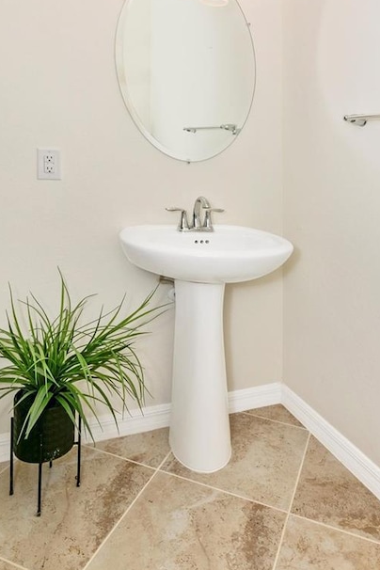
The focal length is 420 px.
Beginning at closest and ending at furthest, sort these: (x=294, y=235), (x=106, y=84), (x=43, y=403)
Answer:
(x=43, y=403)
(x=106, y=84)
(x=294, y=235)

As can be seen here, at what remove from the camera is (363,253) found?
1.38 meters

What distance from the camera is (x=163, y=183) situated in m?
1.64

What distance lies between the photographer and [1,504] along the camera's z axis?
1.41 m

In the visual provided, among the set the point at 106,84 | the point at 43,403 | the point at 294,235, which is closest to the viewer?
the point at 43,403

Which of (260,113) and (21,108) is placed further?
(260,113)

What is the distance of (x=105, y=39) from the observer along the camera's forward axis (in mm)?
1459

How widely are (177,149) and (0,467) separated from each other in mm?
1302

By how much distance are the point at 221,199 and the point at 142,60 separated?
62 cm

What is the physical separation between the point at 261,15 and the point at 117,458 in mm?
1847

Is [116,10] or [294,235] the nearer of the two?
[116,10]

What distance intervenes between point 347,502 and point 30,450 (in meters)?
0.97

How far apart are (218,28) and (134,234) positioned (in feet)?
3.02

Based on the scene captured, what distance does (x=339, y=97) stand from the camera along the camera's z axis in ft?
4.61

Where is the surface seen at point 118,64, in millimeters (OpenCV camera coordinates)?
(-264, -818, 1480)

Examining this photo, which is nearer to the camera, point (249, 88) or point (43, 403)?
point (43, 403)

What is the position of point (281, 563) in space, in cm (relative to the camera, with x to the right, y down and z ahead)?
(24, 71, 119)

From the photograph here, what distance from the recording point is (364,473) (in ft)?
4.82

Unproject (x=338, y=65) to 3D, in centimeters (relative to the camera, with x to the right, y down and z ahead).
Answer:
(53, -78, 139)

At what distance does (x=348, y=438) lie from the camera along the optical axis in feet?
5.10

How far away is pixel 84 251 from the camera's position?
1.58m

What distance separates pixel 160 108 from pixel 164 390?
1.13 meters

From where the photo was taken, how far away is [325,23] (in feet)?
4.66
